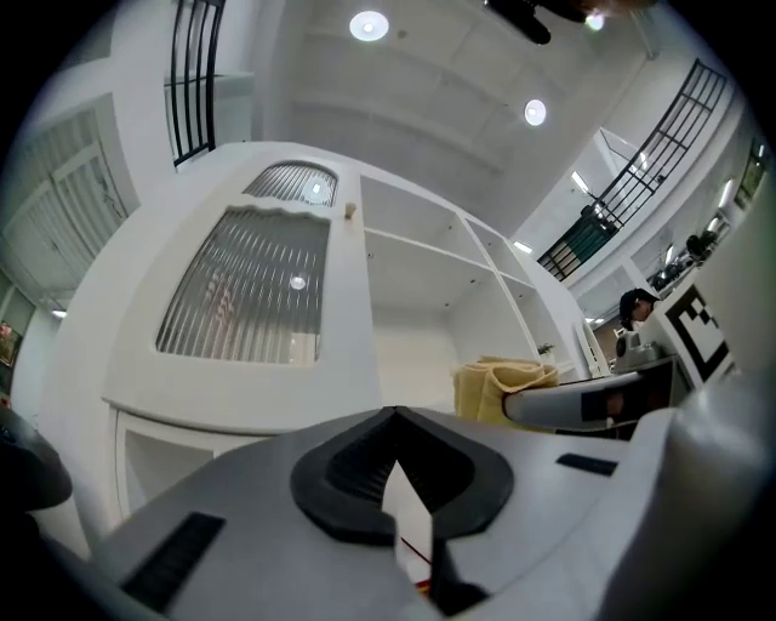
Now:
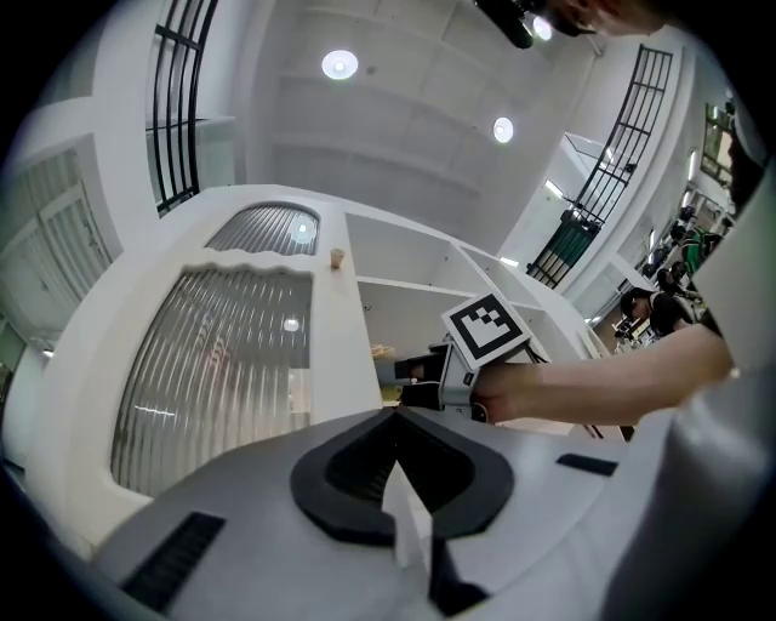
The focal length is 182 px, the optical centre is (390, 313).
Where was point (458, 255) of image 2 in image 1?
[461, 225]
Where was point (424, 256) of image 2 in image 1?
[430, 223]
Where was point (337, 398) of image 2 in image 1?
[340, 298]
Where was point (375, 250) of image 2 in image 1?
[384, 213]
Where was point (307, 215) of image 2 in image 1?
[326, 175]
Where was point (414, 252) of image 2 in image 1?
[420, 219]
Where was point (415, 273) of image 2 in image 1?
[419, 238]
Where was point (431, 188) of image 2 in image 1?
[452, 160]
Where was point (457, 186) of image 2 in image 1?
[480, 162]
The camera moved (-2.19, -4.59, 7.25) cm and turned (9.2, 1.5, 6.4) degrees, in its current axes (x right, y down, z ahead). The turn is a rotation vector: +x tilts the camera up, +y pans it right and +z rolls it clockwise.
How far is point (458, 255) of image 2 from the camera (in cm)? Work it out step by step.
Same point in image 1: (461, 225)
Lens distortion: too large to triangulate
Depth by eye ≈ 59.0 cm
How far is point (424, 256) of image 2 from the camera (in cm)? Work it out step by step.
Same point in image 1: (430, 223)
Lens distortion: small
Without the rotation = (430, 223) rotated by (-9.2, -1.5, -6.4) degrees = (415, 254)
Parallax in x = 415 - 424 = -9 px, too small to triangulate
Depth by eye ≈ 63.1 cm
